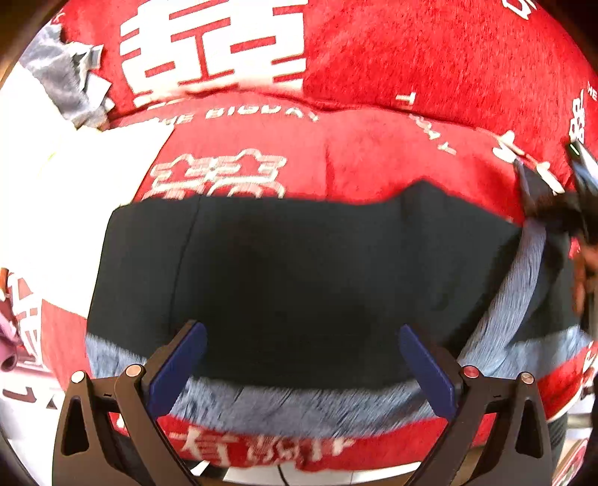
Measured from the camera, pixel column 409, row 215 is 7.2 inches away.
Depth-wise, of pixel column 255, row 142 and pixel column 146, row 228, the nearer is pixel column 146, row 228.
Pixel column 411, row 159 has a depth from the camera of 10.2 inches.
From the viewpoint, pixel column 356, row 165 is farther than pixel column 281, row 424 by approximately 5.3 inches.
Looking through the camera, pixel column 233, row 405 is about 5.0 inches away.
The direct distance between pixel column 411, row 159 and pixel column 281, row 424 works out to 12.5 inches.
